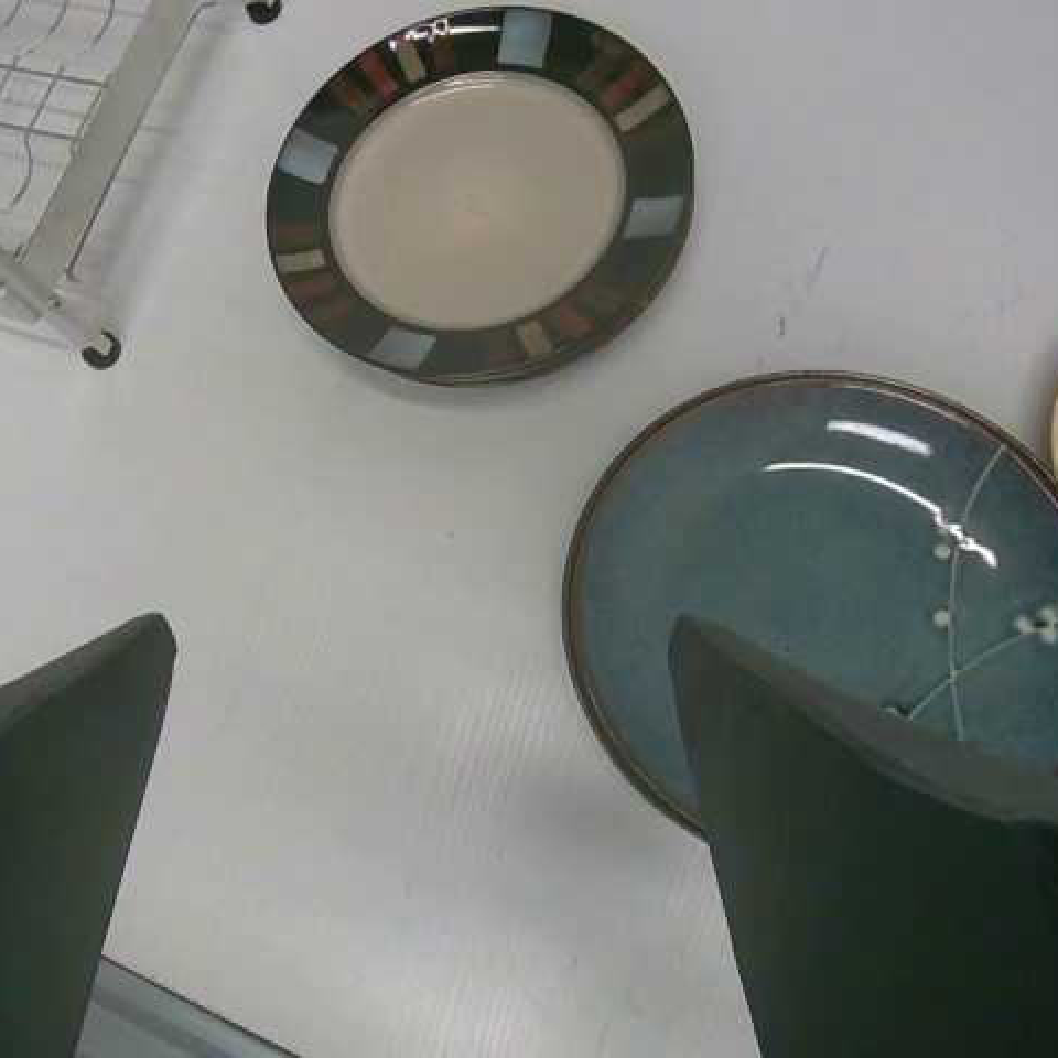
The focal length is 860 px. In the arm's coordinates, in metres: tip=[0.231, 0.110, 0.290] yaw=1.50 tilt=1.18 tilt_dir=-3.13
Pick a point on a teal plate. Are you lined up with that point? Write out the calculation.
Teal plate: pixel (838, 585)
Where the gripper would land if lowered vertically: (544, 741)
Offset right in the image ≈ 0.136 m
Offset up in the image ≈ 0.065 m
Image right, in the arm's axes = (cos(yaw), sin(yaw)) = (cos(1.50), sin(1.50)) = (0.071, 0.997)
Image up, in the arm's axes = (-sin(yaw), cos(yaw)) = (-0.997, 0.071)
Move = offset right × image right + offset up × image up = 0.136 × (0.071, 0.997) + 0.065 × (-0.997, 0.071) = (-0.055, 0.140) m
Target = tip + move = (0.231, 0.110) + (-0.055, 0.140) = (0.176, 0.250) m
Distance to move = √((-0.055)² + 0.140²) = 0.150 m
Lined up (within 0.02 m)? 0.150 ≥ 0.02, so no
